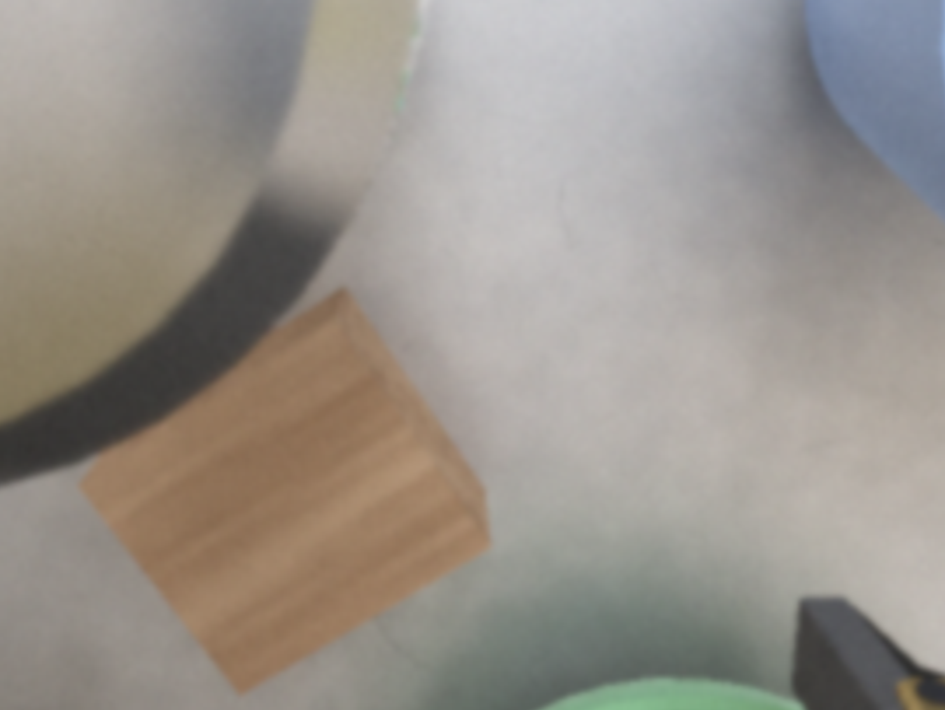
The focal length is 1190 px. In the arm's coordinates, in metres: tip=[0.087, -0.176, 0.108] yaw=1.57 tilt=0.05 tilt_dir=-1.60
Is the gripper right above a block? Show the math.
Block: at (292, 494)
Spot straight below the gripper: (374, 551)
Error right in the picture ~ -0.012 m
Error up in the picture ~ 0.008 m
Picture right, in the arm's axes = (cos(yaw), sin(yaw)) = (cos(1.57), sin(1.57)) = (0.001, 1.000)
Picture up, in the arm's axes = (-sin(yaw), cos(yaw)) = (-1.000, 0.001)
Move = error right * picture right + error up * picture up = -0.012 * (0.001, 1.000) + 0.008 * (-1.000, 0.001) = (-0.008, -0.012) m
Goal = tip + move = (0.087, -0.176) + (-0.008, -0.012) = (0.079, -0.188) m
Length of the move = sqrt((-0.008)**2 + (-0.012)**2) = 0.014 m
Lined up (within 0.02 m)? 0.014 < 0.02, so yes
